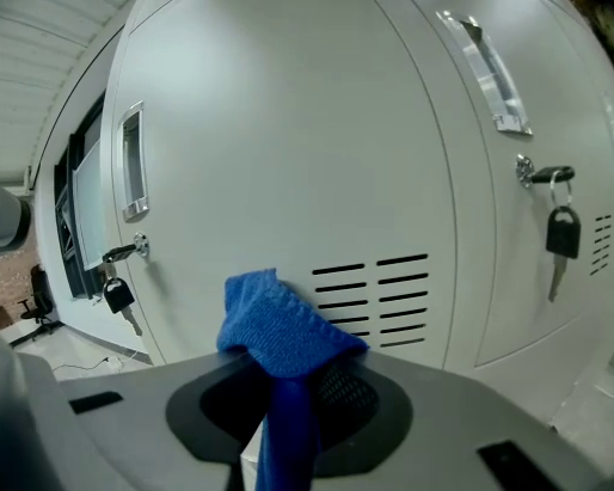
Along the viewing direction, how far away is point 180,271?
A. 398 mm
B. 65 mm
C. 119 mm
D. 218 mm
C
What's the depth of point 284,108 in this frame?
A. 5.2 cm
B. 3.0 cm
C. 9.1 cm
C
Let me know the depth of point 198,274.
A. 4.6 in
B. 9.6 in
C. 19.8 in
A
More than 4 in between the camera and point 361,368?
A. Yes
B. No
B
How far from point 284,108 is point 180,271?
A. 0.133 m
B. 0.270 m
A
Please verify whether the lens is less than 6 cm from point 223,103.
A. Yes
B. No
B
